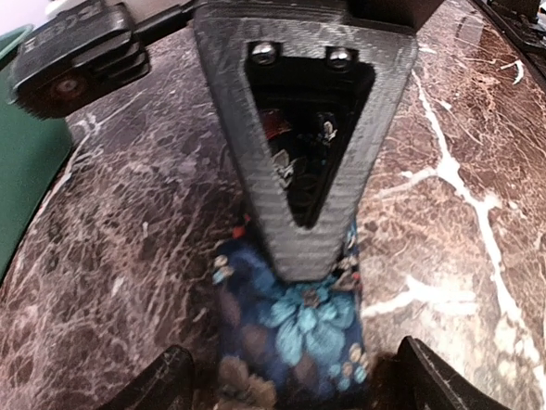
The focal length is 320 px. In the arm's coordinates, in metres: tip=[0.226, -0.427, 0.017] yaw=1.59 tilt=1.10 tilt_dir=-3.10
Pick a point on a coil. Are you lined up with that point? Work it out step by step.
Coil: at (292, 325)
Where the gripper would land if lowered straight down: (296, 361)
Offset right in the picture: about 0.000 m
Offset up in the picture: about 0.004 m
Picture right, in the arm's axes = (cos(yaw), sin(yaw)) = (cos(1.59), sin(1.59)) = (-0.019, 1.000)
Picture up, in the arm's axes = (-sin(yaw), cos(yaw)) = (-1.000, -0.019)
Move = offset right * picture right + offset up * picture up = 0.000 * (-0.019, 1.000) + 0.004 * (-1.000, -0.019) = (-0.004, 0.000) m
Goal = tip + move = (0.226, -0.427) + (-0.004, 0.000) = (0.222, -0.427) m
Distance to move = sqrt((-0.004)^2 + 0.000^2) = 0.004 m
Lined up (within 0.02 m)? 0.004 < 0.02, so yes
